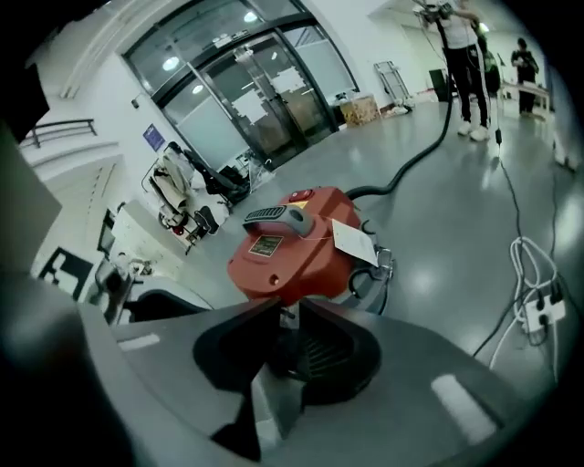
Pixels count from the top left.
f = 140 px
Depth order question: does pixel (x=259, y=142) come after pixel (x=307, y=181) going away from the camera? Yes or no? Yes.
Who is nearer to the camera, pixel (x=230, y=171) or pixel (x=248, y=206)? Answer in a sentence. Between pixel (x=230, y=171) and pixel (x=248, y=206), the lens is nearest to pixel (x=248, y=206).
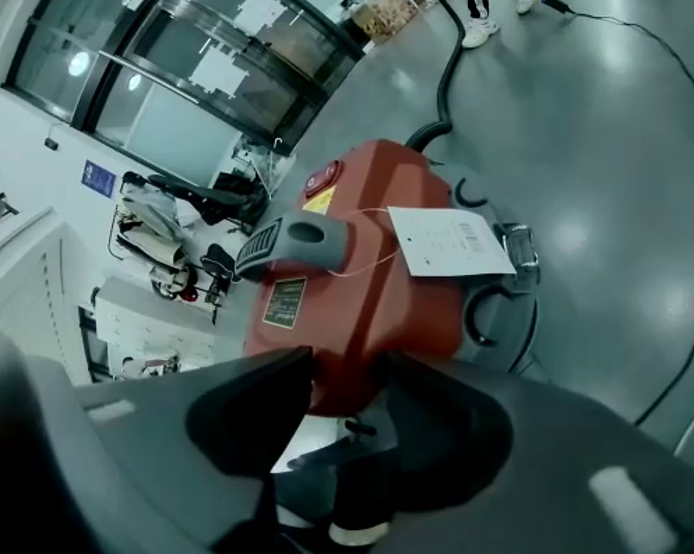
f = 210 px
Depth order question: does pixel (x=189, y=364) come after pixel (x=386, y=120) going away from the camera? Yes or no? Yes.
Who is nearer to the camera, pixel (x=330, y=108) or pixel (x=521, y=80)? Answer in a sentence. Between pixel (x=330, y=108) and pixel (x=521, y=80), the lens is nearest to pixel (x=521, y=80).
